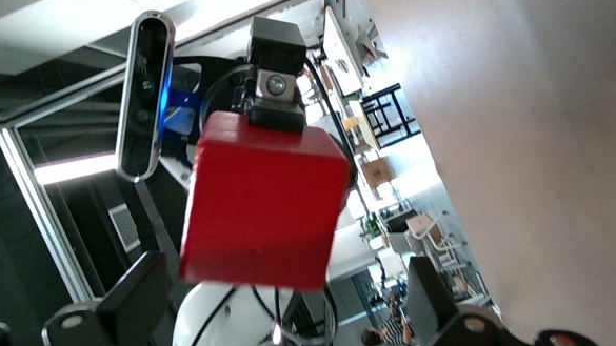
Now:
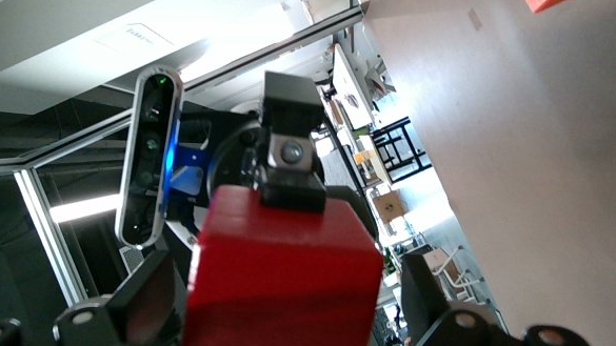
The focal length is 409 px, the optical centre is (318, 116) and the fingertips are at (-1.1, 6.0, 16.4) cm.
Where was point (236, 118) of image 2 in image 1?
[225, 63]
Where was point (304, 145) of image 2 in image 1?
[287, 79]
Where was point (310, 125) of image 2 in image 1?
[293, 64]
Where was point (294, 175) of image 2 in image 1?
[277, 103]
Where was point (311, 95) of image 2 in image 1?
[295, 38]
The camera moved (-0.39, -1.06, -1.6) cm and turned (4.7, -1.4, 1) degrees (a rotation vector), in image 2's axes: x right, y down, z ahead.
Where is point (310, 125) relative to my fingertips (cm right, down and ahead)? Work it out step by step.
Same point in image 1: (293, 64)
Lens distortion: small
Corrected for the turn = (293, 64) rotated by (-4.7, 1.4, -1) degrees = (303, 98)
Shift in y = 98 - 125 = -27 px
Pixels from centre = 98 - 116 = -18 px
Depth = (focal length * move down - pixels from centre * move ahead) / shift = (409 * (-1.06) - (-18) * (-1.6)) / (-27) = (-433.54 - 28.8) / (-27) = -462.34 / (-27) = 17.1 cm
Right of the camera = (x - centre x) * depth / focal length = (310 - 318) * 17.1 / 409 = -0.3 cm
Down from the camera = (y - centre y) * depth / focal length = (125 - 116) * 17.1 / 409 = 0.4 cm
Offset = (right, down, depth) - fingertips = (-0.3, 0.4, 17.1) - (-1.1, 6.0, 16.4) = (0.8, -5.6, 0.7) cm
Between the fingers? no
